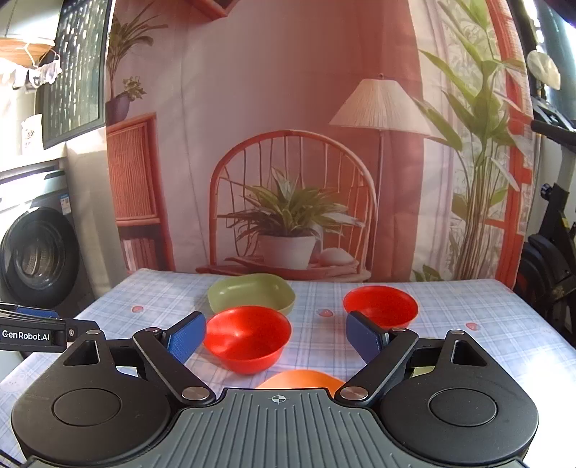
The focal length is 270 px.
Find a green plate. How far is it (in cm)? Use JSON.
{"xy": [266, 289], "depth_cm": 52.1}
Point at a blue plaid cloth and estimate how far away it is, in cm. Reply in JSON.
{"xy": [315, 340], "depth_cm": 39.2}
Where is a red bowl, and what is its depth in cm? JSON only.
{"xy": [248, 338], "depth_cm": 38.3}
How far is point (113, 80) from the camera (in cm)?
56.2
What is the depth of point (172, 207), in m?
0.68
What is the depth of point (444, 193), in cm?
56.3
